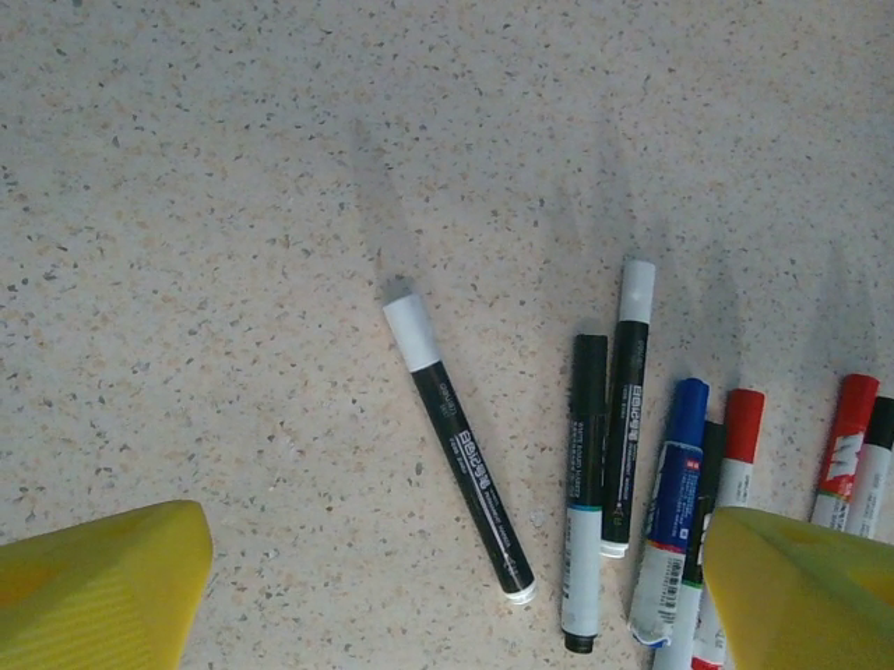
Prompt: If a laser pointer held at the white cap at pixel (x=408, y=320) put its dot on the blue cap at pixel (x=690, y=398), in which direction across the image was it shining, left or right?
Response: right

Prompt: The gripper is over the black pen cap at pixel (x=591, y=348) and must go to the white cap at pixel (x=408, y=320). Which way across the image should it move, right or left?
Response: left

